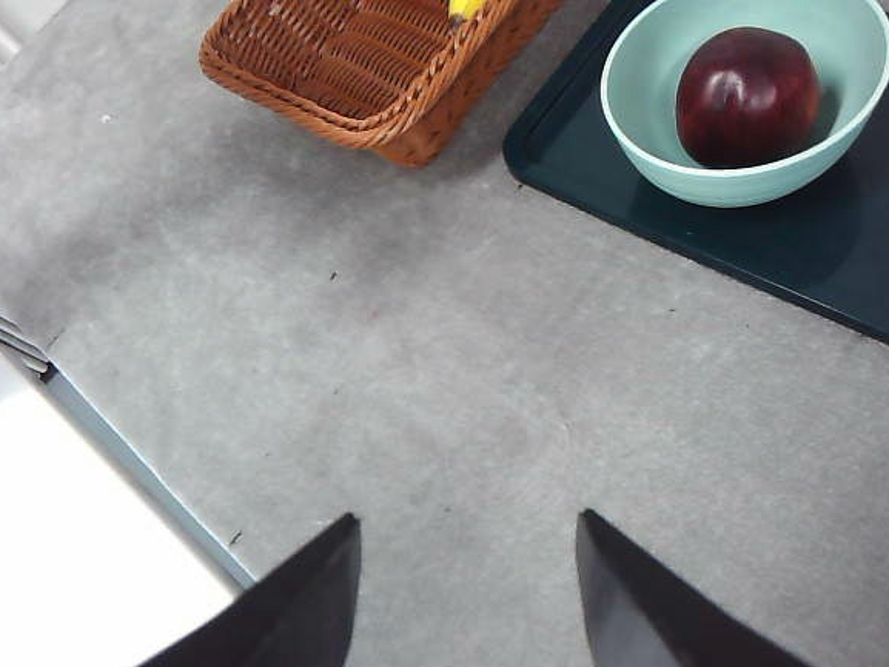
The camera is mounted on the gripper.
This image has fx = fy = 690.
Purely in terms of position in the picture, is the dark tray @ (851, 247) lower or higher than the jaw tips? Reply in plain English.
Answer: In the picture, the dark tray @ (851, 247) appears higher than the jaw tips.
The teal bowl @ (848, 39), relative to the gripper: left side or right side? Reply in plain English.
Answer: To center on the teal bowl @ (848, 39), the arm must translate right.
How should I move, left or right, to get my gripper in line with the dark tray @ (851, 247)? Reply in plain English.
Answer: Relative to my fingers, the dark tray @ (851, 247) is on my right.
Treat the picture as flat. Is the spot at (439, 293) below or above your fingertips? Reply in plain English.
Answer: The spot at (439, 293) appears above the fingertips in the picture.
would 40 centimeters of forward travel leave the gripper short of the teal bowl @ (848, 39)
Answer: no
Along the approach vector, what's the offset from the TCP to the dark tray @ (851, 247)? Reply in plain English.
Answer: In the gripper's forward direction, the gap from the tips to the dark tray @ (851, 247) measures 0.210 meters.
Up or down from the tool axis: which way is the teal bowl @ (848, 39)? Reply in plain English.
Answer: In the tool frame, the vertical direction toward the teal bowl @ (848, 39) is up.
